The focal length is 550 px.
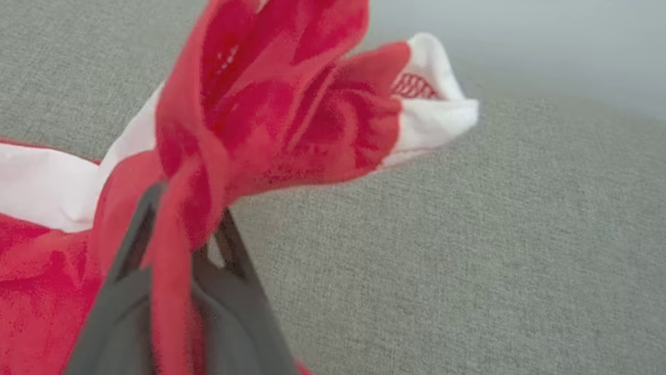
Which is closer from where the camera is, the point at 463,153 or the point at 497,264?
the point at 497,264

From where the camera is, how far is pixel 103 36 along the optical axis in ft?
0.92

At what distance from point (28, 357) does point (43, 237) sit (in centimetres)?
4.6

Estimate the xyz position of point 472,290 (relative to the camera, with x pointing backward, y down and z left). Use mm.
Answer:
(-256, 45, -58)

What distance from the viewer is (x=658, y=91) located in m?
0.52

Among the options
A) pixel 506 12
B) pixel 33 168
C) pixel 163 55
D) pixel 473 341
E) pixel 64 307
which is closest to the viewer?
pixel 64 307

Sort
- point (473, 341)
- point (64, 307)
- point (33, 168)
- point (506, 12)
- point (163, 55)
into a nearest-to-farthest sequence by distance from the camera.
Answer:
1. point (64, 307)
2. point (33, 168)
3. point (473, 341)
4. point (163, 55)
5. point (506, 12)

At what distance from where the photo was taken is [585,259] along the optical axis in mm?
287

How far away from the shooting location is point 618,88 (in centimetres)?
51.9

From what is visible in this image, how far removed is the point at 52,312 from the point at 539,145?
26.0 centimetres

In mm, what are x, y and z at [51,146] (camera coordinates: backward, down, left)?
(-229, -19, 127)

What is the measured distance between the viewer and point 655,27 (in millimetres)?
468

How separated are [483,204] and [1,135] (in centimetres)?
23.1

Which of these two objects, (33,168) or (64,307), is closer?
(64,307)

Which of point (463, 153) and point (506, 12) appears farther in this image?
point (506, 12)

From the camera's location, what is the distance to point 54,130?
234 millimetres

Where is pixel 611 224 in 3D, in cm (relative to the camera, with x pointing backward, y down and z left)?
(-30.7, 1.8, -13.4)

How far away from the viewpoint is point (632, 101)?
0.53 metres

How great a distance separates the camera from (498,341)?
24.7cm

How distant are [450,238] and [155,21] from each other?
194 mm

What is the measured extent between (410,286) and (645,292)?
4.62 inches

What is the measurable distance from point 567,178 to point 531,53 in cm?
21.7

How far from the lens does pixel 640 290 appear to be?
0.946ft
